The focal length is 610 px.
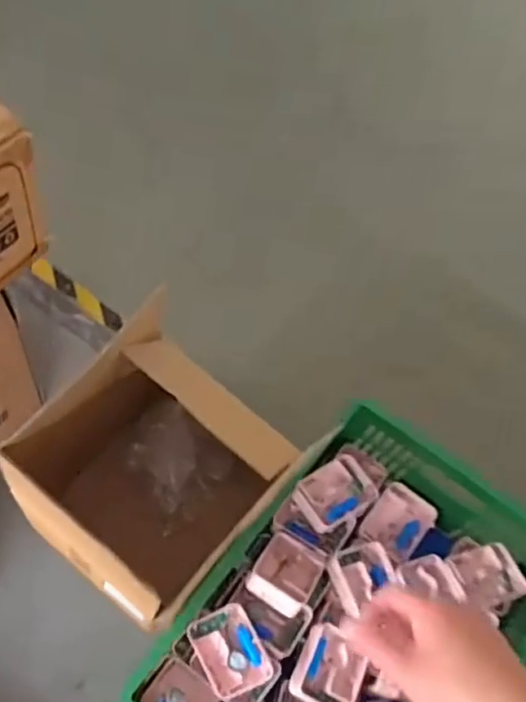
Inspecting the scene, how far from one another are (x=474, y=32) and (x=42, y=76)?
53.43 inches

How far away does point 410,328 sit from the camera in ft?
7.609

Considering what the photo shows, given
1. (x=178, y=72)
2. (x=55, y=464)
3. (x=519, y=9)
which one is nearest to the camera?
(x=55, y=464)

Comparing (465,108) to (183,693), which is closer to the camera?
(183,693)

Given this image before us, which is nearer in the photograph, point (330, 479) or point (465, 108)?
point (330, 479)

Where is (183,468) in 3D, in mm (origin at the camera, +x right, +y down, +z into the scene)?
(-130, 195, 982)

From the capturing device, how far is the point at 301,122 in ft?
7.565

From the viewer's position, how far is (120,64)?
206.5 centimetres

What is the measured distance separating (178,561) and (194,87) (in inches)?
64.64

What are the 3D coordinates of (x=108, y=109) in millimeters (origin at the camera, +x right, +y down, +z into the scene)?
(-508, -732, 2080)

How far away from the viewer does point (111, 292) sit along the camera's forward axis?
2.274 metres

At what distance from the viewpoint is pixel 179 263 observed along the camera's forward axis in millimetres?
2301

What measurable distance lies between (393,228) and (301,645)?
5.304ft

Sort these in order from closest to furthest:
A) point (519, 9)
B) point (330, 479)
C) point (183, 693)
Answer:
point (183, 693) → point (330, 479) → point (519, 9)

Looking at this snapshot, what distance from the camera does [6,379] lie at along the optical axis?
3.740ft

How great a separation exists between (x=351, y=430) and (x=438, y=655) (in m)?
0.731

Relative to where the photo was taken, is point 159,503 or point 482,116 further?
point 482,116

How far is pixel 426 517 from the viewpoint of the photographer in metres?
1.169

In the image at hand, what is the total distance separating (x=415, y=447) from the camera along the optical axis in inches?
43.82

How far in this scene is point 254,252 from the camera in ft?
7.702

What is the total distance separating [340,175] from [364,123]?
15.7 centimetres

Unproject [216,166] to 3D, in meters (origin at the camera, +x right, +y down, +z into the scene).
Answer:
(-0.182, -0.590, 2.265)

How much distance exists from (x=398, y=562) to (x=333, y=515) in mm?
158
